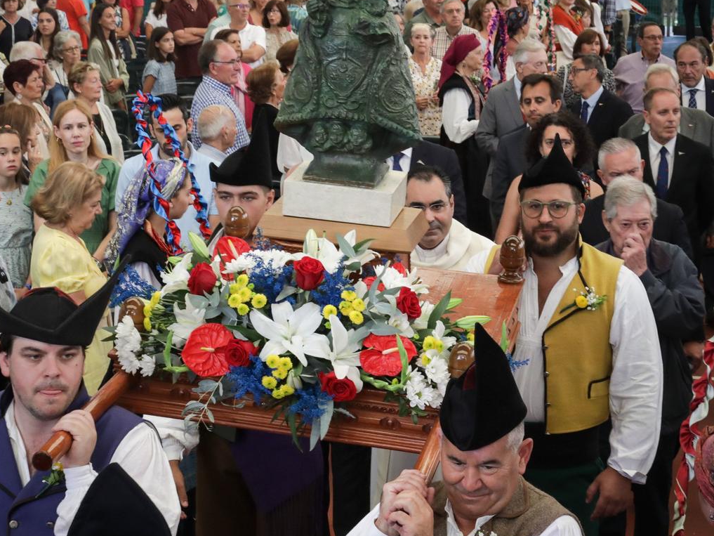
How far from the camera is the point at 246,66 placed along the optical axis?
10376 mm

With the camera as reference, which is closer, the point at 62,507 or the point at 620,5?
the point at 62,507

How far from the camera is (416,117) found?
4.50 meters

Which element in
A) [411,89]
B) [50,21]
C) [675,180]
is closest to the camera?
[411,89]

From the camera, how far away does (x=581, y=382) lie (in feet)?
15.8

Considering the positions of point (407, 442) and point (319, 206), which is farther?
point (319, 206)

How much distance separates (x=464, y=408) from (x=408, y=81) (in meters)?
1.70

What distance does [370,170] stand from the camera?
4.56m

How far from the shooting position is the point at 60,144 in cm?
759

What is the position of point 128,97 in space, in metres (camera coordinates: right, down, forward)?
(-2.04, -1.52, 11.91)

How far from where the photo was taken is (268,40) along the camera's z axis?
1153cm

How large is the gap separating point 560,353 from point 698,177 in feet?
10.4

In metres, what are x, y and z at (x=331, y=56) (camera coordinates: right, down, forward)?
(-0.09, -0.72, 4.53)

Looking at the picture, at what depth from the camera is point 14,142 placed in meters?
6.82

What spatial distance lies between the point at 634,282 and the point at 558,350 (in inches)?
15.1

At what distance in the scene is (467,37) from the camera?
9698 millimetres

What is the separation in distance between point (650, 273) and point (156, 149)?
2.35m

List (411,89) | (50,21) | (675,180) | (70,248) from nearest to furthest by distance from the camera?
(411,89), (70,248), (675,180), (50,21)

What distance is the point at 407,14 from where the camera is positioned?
43.2 ft

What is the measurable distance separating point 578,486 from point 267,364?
5.44ft

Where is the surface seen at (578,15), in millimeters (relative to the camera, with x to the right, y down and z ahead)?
(2162, -2455, 12780)

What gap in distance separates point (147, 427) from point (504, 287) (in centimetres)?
132

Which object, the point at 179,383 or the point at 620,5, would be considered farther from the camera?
the point at 620,5
